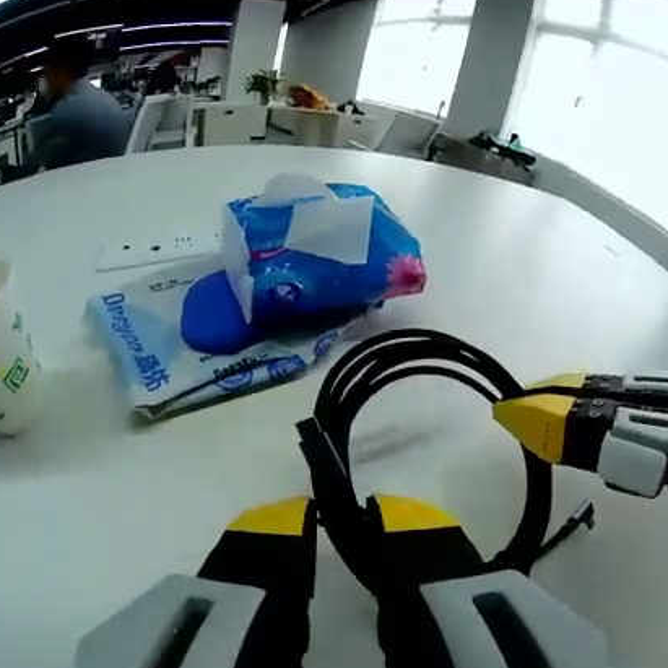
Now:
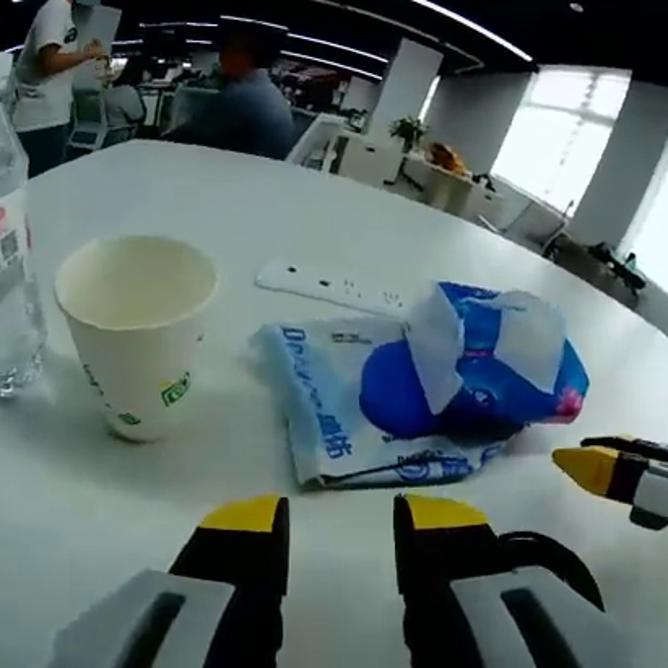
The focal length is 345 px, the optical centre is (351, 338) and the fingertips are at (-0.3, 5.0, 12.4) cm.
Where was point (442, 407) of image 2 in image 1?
[250, 313]
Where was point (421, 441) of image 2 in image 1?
[245, 352]
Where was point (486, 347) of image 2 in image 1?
[276, 242]
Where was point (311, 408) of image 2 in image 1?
[128, 354]
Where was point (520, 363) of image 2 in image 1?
[319, 245]
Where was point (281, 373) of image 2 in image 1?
[105, 334]
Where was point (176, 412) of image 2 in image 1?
[32, 397]
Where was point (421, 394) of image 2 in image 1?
[239, 309]
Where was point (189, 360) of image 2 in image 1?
[15, 346]
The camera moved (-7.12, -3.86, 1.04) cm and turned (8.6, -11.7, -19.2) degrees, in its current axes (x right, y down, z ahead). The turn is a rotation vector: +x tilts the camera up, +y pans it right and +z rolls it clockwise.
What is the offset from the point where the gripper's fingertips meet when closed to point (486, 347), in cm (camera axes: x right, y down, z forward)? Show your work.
Same point in image 1: (276, 242)
Lens distortion: too large to triangulate
Depth by eye ≈ 19.9 cm
Right of the camera ≈ 8.3 cm
Down from the camera ≈ 0.5 cm
Offset = (right, down, depth) - fingertips = (8.3, 0.5, 19.9) - (-0.3, 5.0, 12.4) = (8.6, -4.5, 7.5) cm
Between the fingers? no
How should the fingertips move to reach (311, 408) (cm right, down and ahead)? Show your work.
Same point in image 1: (128, 354)
Lens distortion: too large to triangulate
Depth by eye ≈ 18.0 cm
Right of the camera = (x - centre x) × depth / focal length = (311 - 351) × 18.0 / 345 = -2.1 cm
Down from the camera = (y - centre y) × depth / focal length = (408 - 338) × 18.0 / 345 = 3.7 cm
Offset = (right, down, depth) - fingertips = (-2.1, 3.7, 18.0) - (-0.3, 5.0, 12.4) = (-1.8, -1.3, 5.6) cm
Between the fingers? no
